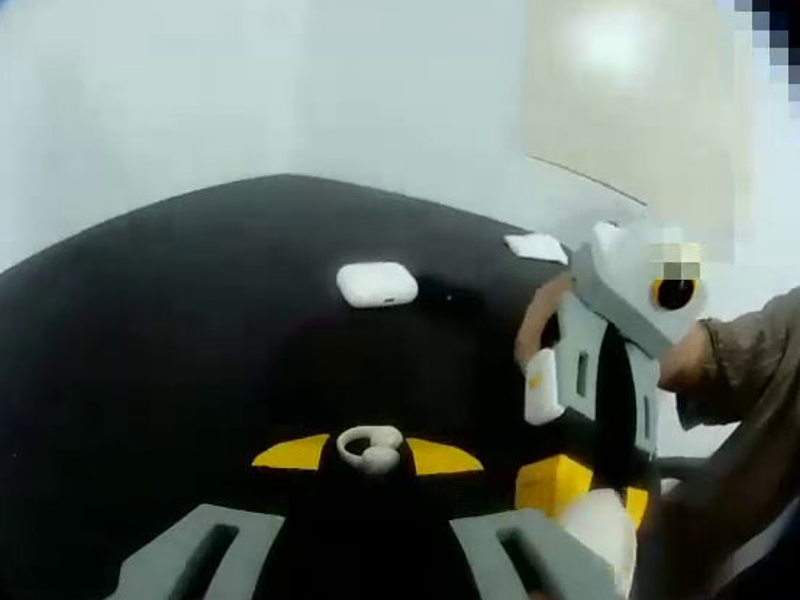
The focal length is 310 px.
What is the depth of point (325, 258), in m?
0.283
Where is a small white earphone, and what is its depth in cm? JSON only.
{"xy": [371, 447], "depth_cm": 11.4}
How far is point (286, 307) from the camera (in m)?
0.208
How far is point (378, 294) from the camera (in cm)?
21.8
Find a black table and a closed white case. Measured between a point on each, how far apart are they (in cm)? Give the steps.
Black table: at (115, 376), depth ≈ 12.6 cm
Closed white case: at (378, 284), depth ≈ 22.2 cm
Difference across the image ≈ 16.1 cm
Depth difference = 22.2 − 12.6 = 9.6 cm
Distance = √(difference across the image² + depth difference²) = √(16.1² + 9.6²) = 18.7 cm
